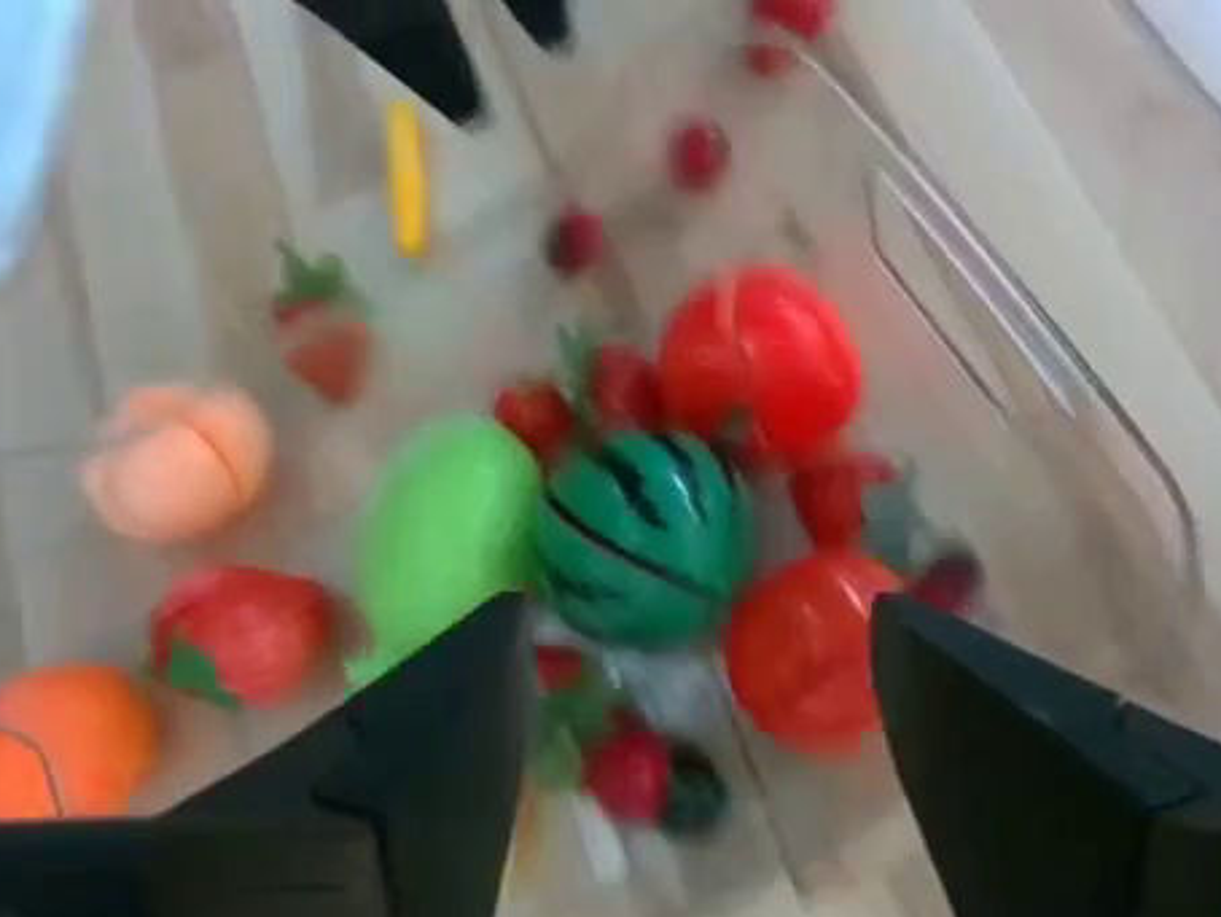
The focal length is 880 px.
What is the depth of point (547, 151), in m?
0.33
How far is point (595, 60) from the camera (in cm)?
33.5
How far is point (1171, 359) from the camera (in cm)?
27.4
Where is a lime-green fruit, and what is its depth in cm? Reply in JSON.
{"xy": [445, 533], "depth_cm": 24.5}
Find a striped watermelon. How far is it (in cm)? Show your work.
Pixel: (644, 533)
Opposite edges: (533, 541), (757, 541)
Size in the image = 757 - 533 = 224 px
True size ≈ 5.9 cm
Depth = focal length × true size / size in the image = 880 × 5.9 / 224 = 23.2 cm
